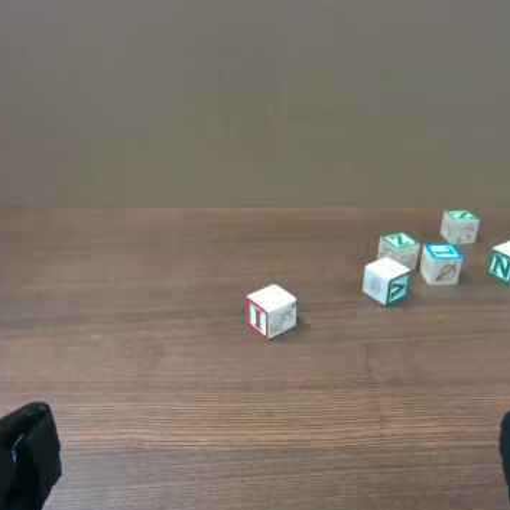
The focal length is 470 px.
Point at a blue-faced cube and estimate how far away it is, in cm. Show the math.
Position in the image: (442, 257)
Opposite edges: (421, 263), (461, 263)
Size in pixels = 461 - 421 = 40 px
Physical size: about 3.8 cm
Depth = focal length * physical size / size in pixels = 470 * 3.8 / 40 = 44.6 cm
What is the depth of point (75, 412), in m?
0.317
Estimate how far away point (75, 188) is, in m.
0.607
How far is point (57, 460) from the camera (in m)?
0.096
